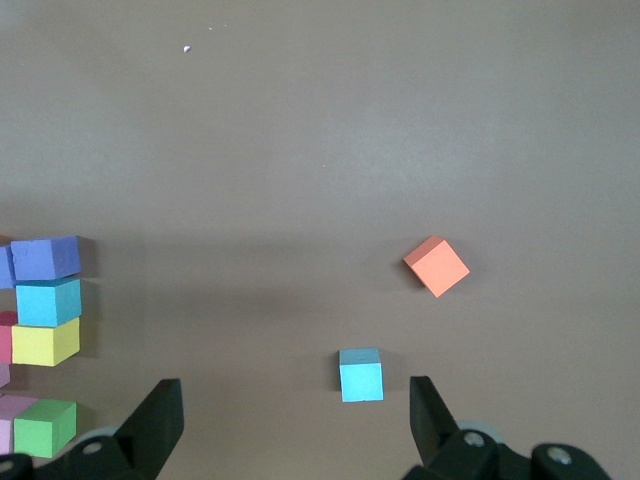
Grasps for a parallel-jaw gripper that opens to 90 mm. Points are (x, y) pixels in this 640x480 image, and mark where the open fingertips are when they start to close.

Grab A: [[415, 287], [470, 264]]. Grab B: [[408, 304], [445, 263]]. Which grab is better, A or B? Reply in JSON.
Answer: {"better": "A", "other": "finger_hits_object"}

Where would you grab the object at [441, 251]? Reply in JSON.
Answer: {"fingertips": [[413, 281], [456, 247]]}

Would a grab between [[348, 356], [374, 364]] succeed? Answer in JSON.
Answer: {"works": false, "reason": "too_narrow"}

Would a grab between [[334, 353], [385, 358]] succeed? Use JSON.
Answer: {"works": true}

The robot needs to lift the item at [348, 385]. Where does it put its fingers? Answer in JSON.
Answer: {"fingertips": [[334, 374], [386, 371]]}

